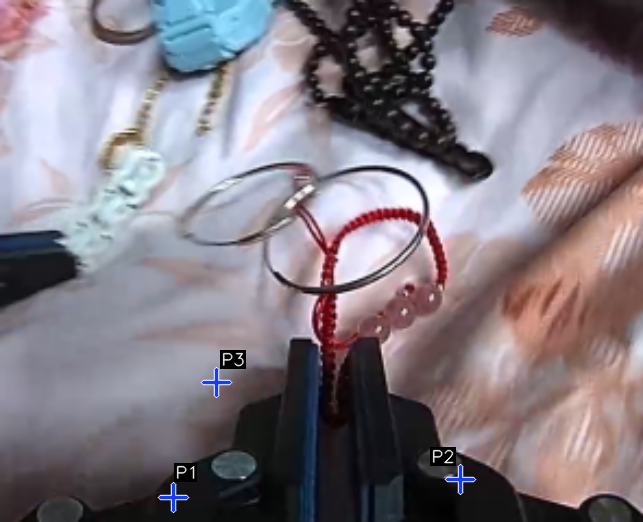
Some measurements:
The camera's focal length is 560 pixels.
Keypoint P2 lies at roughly 3.0 inches from the camera.
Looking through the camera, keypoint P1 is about 2.9 inches away.
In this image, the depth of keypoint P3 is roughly 5.2 inches.
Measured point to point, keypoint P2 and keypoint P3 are 2.8 inches apart.
